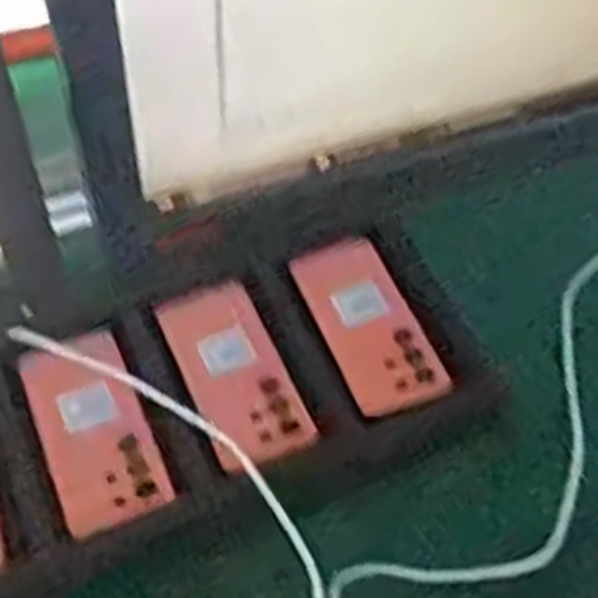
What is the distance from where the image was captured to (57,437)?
78.2 centimetres

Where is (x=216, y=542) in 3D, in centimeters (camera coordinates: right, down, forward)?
(-5.7, 16.9, 74.9)

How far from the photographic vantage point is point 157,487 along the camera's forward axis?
2.503 feet

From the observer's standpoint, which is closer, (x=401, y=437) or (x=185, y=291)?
(x=401, y=437)

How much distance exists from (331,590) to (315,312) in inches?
10.88

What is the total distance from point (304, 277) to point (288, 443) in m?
0.15

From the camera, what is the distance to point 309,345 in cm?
84.9

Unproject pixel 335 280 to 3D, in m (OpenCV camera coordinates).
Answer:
(0.030, -0.015, 0.865)

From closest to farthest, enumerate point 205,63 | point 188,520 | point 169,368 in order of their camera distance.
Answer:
point 205,63, point 188,520, point 169,368

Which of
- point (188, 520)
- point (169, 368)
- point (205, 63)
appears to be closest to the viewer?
point (205, 63)

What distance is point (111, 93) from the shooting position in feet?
0.98

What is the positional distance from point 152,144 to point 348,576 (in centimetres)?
38.8

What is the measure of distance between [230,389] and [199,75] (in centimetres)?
53.9

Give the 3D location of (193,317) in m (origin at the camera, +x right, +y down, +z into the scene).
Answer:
(-0.084, 0.014, 0.849)

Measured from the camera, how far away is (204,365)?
0.84 metres

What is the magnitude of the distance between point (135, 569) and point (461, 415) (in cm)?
25.1

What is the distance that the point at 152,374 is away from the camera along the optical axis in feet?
2.69

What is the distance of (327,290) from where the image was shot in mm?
866

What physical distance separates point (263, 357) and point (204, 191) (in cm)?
50.5

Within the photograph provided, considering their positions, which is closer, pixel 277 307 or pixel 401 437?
pixel 401 437

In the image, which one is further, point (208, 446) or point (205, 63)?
point (208, 446)

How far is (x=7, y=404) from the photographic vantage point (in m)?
0.79

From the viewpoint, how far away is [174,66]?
0.974 ft
